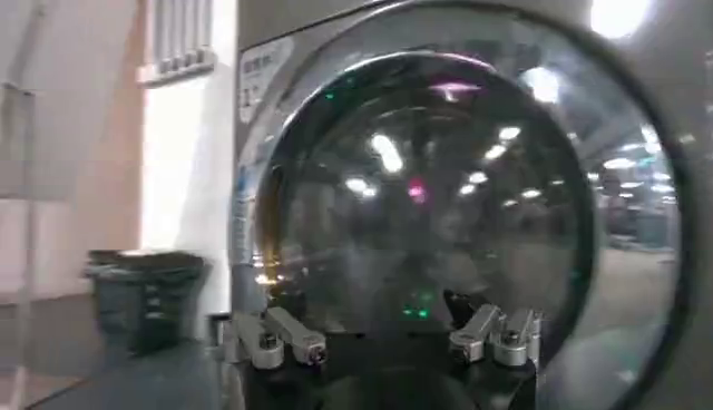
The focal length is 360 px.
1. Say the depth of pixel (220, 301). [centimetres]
181.4 cm
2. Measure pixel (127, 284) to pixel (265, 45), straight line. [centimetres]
143.7 cm
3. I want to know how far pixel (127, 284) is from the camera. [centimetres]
156.8 cm
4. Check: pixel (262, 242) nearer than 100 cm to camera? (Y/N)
Y
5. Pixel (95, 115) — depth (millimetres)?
1564 mm
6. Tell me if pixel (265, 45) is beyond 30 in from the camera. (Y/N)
N
